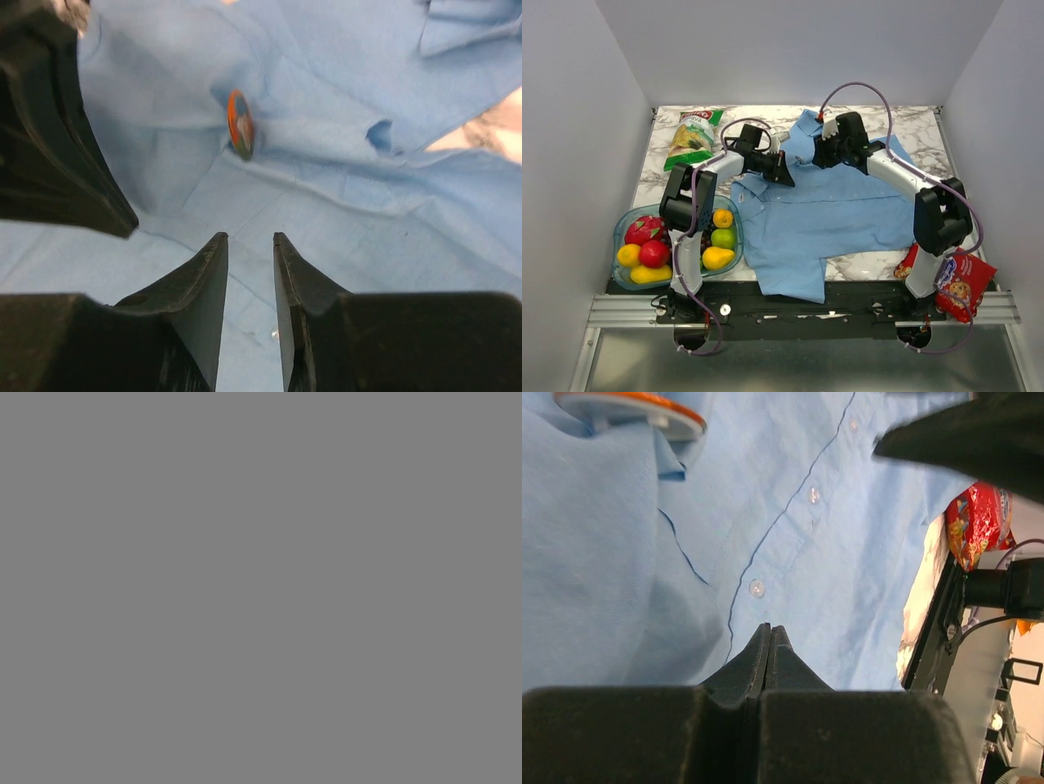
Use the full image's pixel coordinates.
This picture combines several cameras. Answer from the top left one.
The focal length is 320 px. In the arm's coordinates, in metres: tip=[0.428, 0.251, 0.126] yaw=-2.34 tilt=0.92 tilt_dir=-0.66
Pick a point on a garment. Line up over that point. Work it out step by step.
Garment: at (342, 73)
Going straight down, the gripper lands at: (274, 228)
Offset right in the image ≈ 0.055 m
Offset up in the image ≈ 0.119 m
Image right, in the arm's axes = (cos(yaw), sin(yaw)) = (cos(-2.34), sin(-2.34)) = (-0.696, -0.718)
Image up, in the arm's axes = (-sin(yaw), cos(yaw)) = (0.718, -0.696)
Move = offset right × image right + offset up × image up = 0.055 × (-0.696, -0.718) + 0.119 × (0.718, -0.696) = (0.047, -0.122) m
Target = tip + move = (0.428, 0.251) + (0.047, -0.122) = (0.475, 0.129) m
Distance to move = √(0.047² + (-0.122)²) = 0.131 m
Lined up before moving (within 0.02 m)? 0.131 ≥ 0.02, so no
